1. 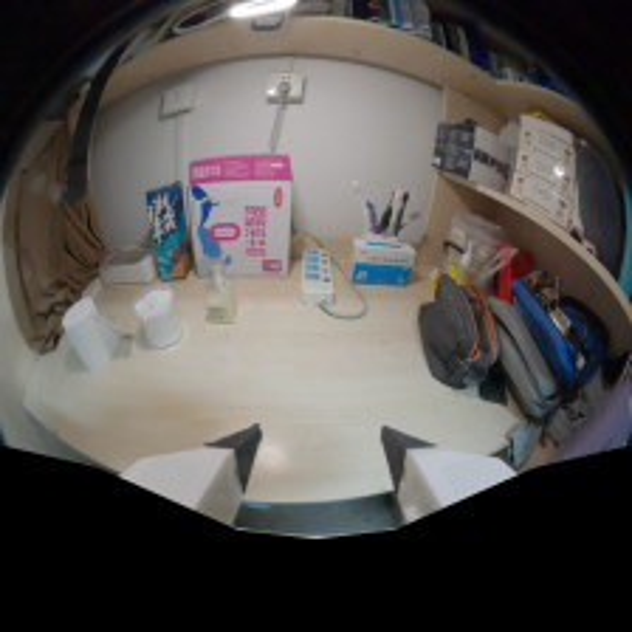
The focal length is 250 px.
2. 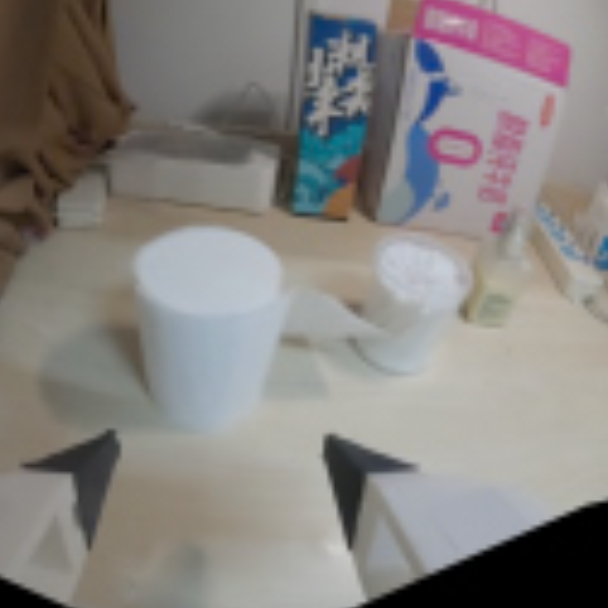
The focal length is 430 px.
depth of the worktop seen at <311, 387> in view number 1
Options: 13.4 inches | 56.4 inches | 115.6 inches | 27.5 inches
13.4 inches
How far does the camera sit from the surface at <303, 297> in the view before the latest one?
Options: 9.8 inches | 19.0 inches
19.0 inches
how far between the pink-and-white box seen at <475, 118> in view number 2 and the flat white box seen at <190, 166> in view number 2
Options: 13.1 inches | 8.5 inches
13.1 inches
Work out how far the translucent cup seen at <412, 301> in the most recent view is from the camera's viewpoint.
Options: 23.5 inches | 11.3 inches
11.3 inches
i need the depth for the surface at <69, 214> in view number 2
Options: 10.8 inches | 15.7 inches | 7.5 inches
15.7 inches
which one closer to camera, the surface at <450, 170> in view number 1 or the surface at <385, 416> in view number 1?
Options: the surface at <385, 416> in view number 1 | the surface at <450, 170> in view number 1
the surface at <385, 416> in view number 1
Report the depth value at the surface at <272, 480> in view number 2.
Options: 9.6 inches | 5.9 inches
9.6 inches
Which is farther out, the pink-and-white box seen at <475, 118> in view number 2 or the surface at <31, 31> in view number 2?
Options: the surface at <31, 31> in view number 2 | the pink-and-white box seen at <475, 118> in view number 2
the pink-and-white box seen at <475, 118> in view number 2
